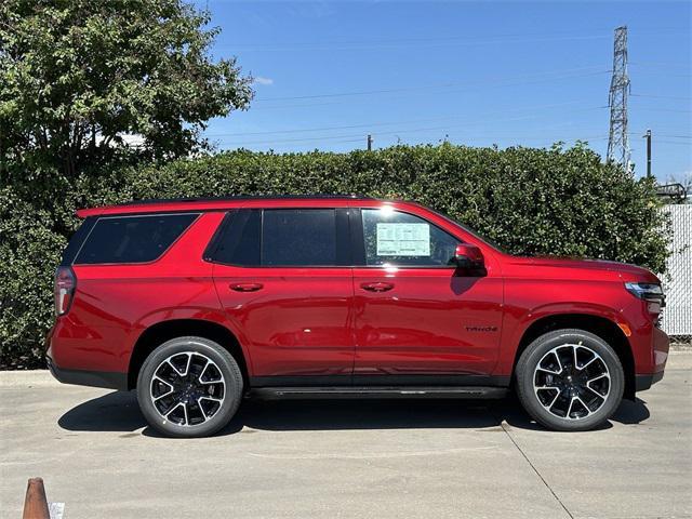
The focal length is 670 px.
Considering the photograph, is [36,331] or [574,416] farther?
[36,331]

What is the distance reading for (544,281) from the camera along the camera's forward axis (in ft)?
17.6

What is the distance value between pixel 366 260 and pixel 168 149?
522cm

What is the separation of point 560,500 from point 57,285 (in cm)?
411

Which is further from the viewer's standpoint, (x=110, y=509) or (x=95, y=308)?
(x=95, y=308)

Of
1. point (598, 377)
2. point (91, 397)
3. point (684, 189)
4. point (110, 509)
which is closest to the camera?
point (110, 509)

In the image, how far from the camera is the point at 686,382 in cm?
745

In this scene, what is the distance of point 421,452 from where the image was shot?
5047mm

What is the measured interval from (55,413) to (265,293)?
2.75 metres

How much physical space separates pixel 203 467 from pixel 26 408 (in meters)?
2.95

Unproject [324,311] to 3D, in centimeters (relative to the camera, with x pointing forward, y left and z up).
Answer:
(533, 17, -42)

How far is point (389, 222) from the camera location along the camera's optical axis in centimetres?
556

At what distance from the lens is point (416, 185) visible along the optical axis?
796 centimetres

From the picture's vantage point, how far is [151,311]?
537cm

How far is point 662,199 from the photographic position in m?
9.07

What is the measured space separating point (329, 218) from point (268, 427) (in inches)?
74.7

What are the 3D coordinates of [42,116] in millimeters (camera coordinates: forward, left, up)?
(8055, 3643, 1721)

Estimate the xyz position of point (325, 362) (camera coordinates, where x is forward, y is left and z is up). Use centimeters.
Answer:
(537, 16, -83)

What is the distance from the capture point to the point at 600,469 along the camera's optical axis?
15.2ft

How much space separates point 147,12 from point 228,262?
4942mm

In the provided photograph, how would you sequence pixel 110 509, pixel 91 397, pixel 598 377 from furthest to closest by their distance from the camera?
pixel 91 397 > pixel 598 377 > pixel 110 509

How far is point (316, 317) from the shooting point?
17.5 ft
